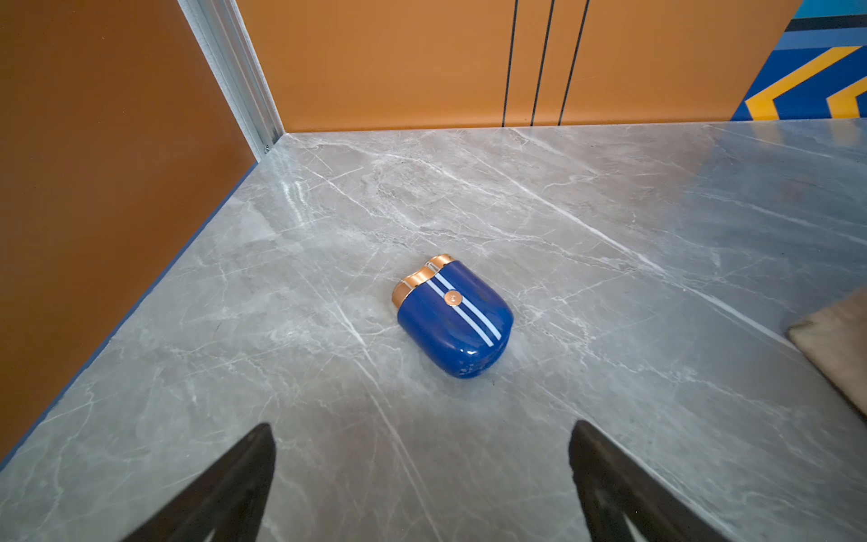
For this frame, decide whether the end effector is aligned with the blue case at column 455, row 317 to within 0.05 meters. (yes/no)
Yes.

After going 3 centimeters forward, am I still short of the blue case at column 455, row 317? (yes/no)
Yes.

